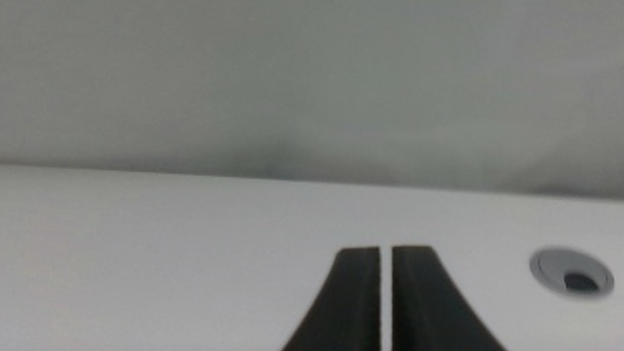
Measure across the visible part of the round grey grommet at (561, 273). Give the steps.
Real size ≈ 5.6 cm
Edge pixels: (532, 273), (609, 273)
Size in pixels = 609 - 532 = 77 px
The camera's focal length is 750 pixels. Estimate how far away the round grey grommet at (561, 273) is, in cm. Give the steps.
Depth = focal length · real size / size in pixels = 750 · 5.6 / 77 = 54.5 cm
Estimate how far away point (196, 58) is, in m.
0.569
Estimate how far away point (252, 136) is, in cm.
60.3
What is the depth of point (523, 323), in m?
0.460
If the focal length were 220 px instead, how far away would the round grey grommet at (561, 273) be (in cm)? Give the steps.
Depth = focal length · real size / size in pixels = 220 · 5.6 / 77 = 16.0 cm
